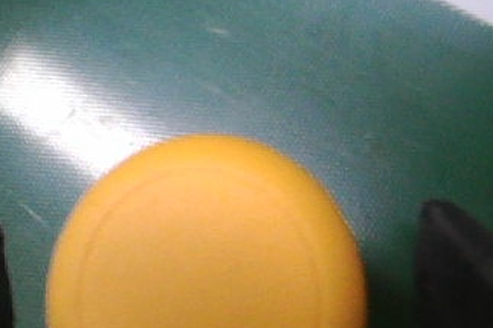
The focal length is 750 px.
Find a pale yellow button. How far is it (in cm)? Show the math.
Pixel: (205, 292)
Opposite edges: (46, 292), (365, 292)
Apparent size = 365 − 46 = 319 px
True size ≈ 4.4 cm
Distance = focal length × true size ÷ apparent size = 750 × 4.4 ÷ 319 = 10.3 cm
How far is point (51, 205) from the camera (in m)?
0.169
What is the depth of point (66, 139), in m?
0.173
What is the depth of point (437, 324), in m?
0.108
